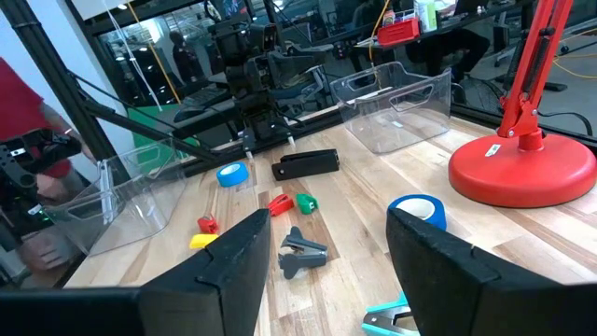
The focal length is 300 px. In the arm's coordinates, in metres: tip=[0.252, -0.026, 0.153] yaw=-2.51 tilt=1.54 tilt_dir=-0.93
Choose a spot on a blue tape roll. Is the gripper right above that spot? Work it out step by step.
Blue tape roll: pixel (422, 205)
Going straight down, the gripper lands: below the picture
Error right in the picture ≈ 0.087 m
Error up in the picture ≈ 0.207 m
Picture right, in the arm's axes = (cos(yaw), sin(yaw)) = (cos(-2.51), sin(-2.51)) = (-0.807, -0.590)
Picture up, in the arm's axes = (-sin(yaw), cos(yaw)) = (0.590, -0.807)
Move = error right · picture right + error up · picture up = 0.087 · (-0.807, -0.590) + 0.207 · (0.590, -0.807) = (0.052, -0.218) m
New position = tip + move = (0.252, -0.026) + (0.052, -0.218) = (0.304, -0.244) m
Length of the move = √(0.052² + (-0.218)²) = 0.224 m
Lined up (within 0.02 m)? 0.224 ≥ 0.02, so no
